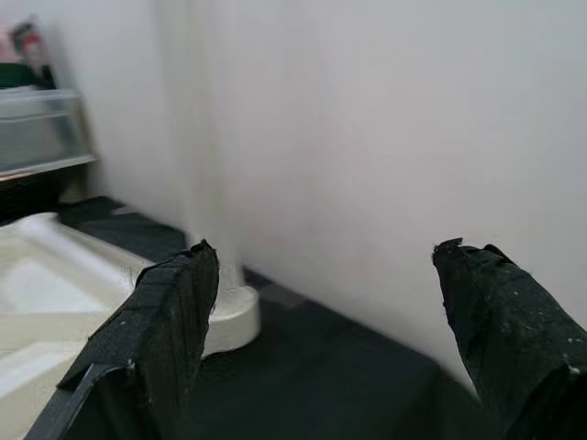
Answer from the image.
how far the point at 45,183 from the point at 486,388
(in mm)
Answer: 944mm
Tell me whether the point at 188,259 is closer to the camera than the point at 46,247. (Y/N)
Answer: Y
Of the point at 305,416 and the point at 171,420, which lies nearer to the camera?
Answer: the point at 171,420
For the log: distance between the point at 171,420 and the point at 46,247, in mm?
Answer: 526mm
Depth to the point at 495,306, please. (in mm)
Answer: 73mm
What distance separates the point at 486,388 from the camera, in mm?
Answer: 76mm
